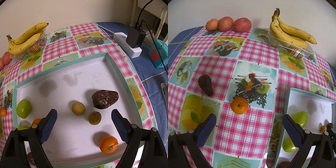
Judging from the image, how far is the small orange seen at (239,105) from the dark avocado seen at (205,85) in centimetres? Say it as you would aloud.
Nine centimetres.

What depth does the camera see the small orange seen at (239,105) at in centimetres? Say it as you would aloud.
Fifteen centimetres.

How far from the camera would you say point (224,147) is in centimetres? Say it as you would aloud.
Thirteen centimetres.

Which one's further back, the dark avocado seen at (205,85) or the white tray seen at (310,98)?
The white tray.

Which is nearer to us in this shot, point (294,140) or point (272,27)?
Point (294,140).

Need depth of point (247,80) from the camera. Answer in centimetres. Say it as you would aloud.
Twenty centimetres.

How far is point (305,64) from me, looking through this camera in centimetres? Say it as you would aloud.
Twenty-six centimetres.

So how far away from us is point (238,67) in this picture in centimetres? Say it as you would aloud.
Twenty-one centimetres.

